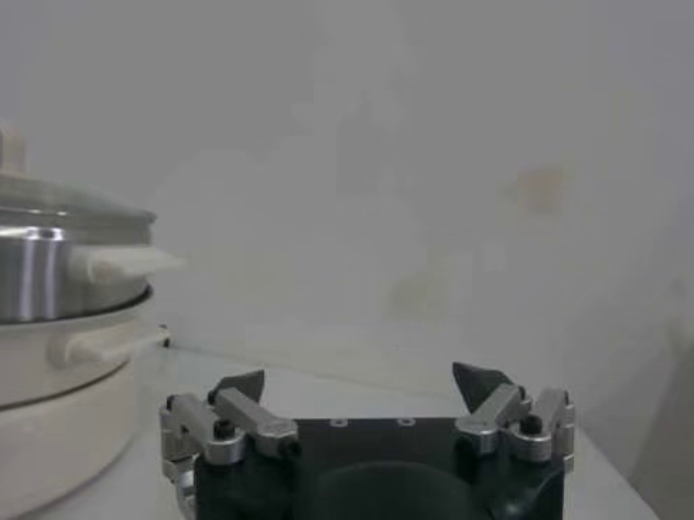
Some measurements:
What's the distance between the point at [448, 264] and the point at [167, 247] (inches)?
16.6 in or so.

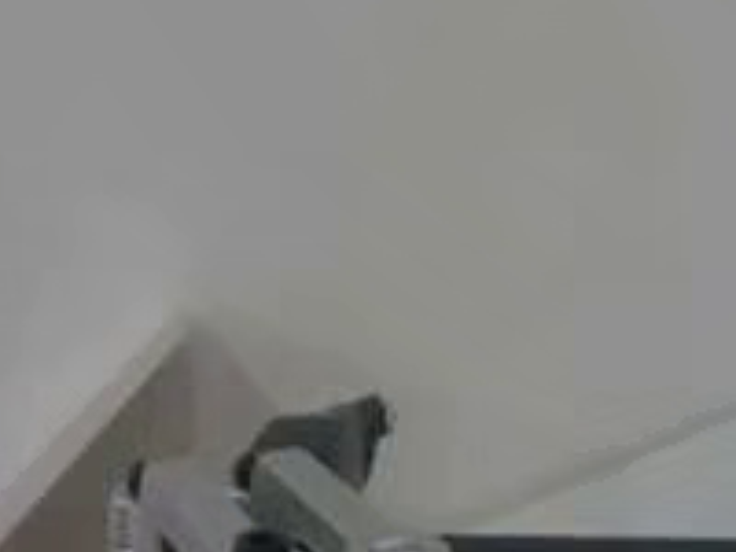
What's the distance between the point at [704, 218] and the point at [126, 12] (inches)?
14.3 in or so.

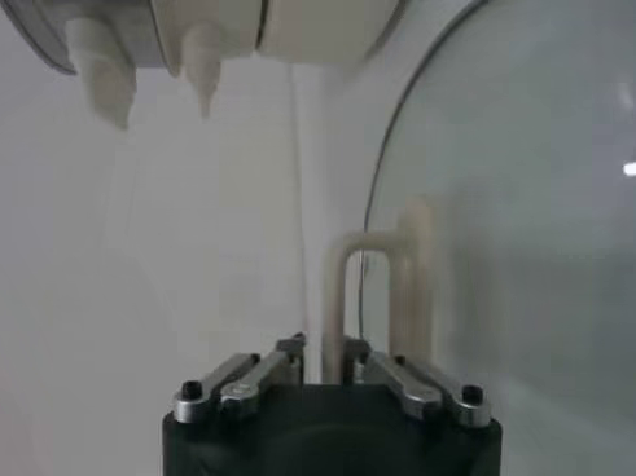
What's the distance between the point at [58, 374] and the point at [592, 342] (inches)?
24.7 in or so.

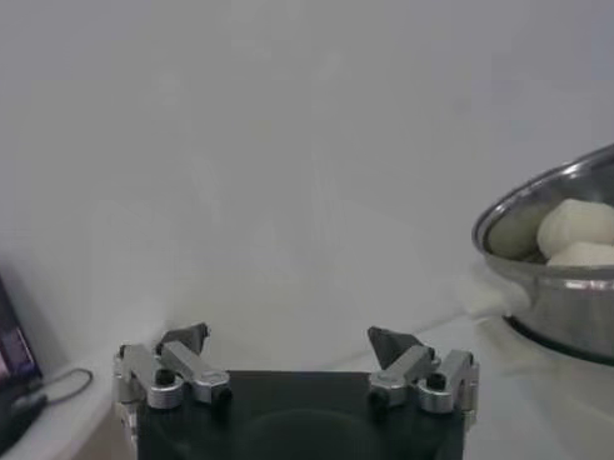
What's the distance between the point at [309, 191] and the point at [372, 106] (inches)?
6.5 in or so.

